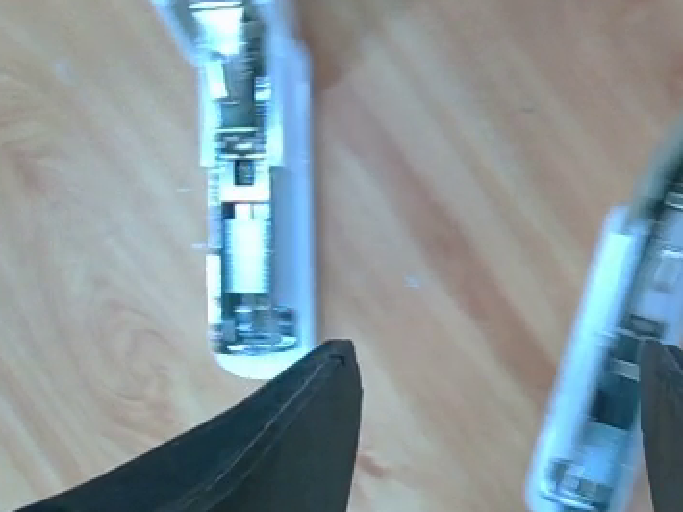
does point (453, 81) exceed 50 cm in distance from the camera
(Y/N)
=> N
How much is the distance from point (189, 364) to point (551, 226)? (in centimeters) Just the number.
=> 12.2
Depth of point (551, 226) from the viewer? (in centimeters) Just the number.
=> 25.3
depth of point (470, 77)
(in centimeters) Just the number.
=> 25.7
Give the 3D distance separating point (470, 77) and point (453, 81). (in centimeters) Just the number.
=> 0.6
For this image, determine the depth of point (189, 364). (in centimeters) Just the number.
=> 27.3
